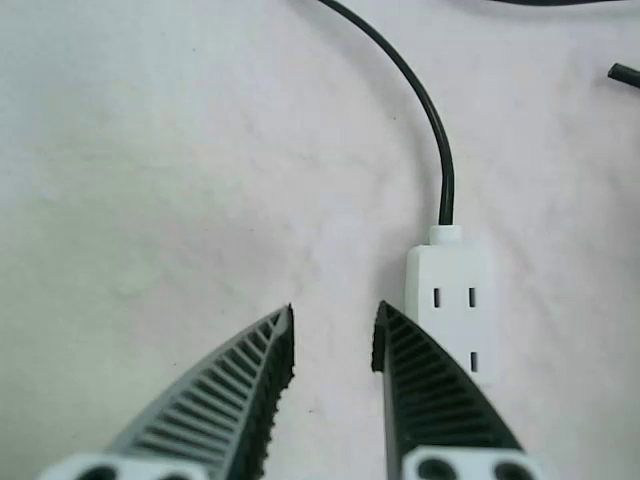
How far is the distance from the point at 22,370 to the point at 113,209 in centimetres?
7.7

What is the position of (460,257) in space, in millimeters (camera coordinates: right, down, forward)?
(48, 5, 156)

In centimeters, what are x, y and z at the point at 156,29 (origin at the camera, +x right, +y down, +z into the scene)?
(-6.7, -8.7, 18.7)

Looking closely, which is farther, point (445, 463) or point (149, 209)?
point (149, 209)

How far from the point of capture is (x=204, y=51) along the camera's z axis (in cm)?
18.4

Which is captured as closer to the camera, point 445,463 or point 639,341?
point 445,463

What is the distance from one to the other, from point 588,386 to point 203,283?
15.1cm

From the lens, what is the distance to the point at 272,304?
0.585 ft

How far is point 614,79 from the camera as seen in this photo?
0.17m

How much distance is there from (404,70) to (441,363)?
0.378 feet

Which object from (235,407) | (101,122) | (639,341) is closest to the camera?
(235,407)

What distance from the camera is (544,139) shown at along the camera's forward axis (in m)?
0.17

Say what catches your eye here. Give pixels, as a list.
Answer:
- socket cable [445,152]

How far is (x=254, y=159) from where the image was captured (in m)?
0.18

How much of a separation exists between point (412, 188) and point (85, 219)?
133mm

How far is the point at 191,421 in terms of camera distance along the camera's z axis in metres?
0.09

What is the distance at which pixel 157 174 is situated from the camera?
184 millimetres

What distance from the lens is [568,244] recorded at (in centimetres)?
16.9
